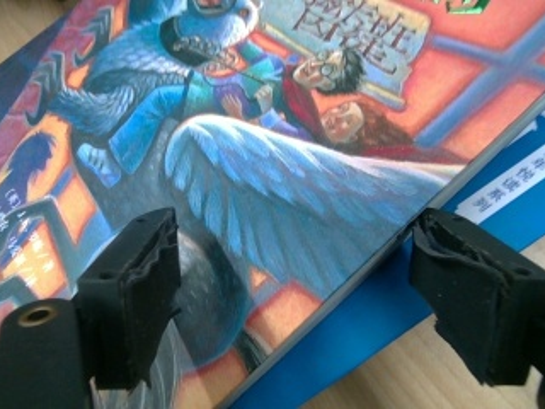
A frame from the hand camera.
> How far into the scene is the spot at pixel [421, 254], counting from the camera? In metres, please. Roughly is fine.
about 0.08m
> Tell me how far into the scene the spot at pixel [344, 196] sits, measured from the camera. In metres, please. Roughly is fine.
about 0.10m
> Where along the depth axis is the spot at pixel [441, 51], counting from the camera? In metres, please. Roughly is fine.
about 0.10m
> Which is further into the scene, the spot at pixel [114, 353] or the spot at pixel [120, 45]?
the spot at pixel [120, 45]
